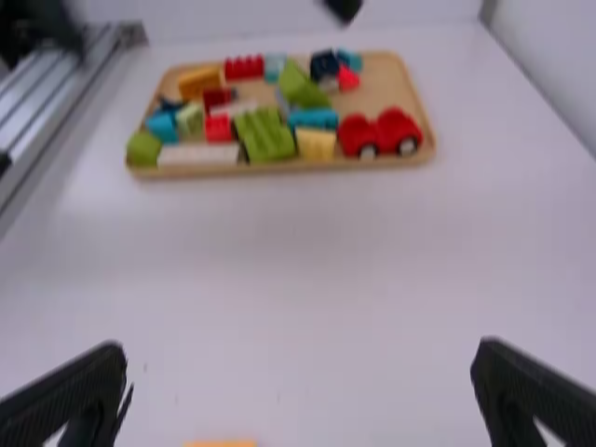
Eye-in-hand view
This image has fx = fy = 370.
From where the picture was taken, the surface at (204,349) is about 299 mm away.
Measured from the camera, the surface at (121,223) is 396 mm away.
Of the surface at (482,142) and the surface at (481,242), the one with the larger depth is the surface at (482,142).
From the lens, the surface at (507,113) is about 483 mm away.
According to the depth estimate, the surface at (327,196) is 404 mm from the camera.
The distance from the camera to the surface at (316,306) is 318 mm.
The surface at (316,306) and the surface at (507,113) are 383 mm apart.
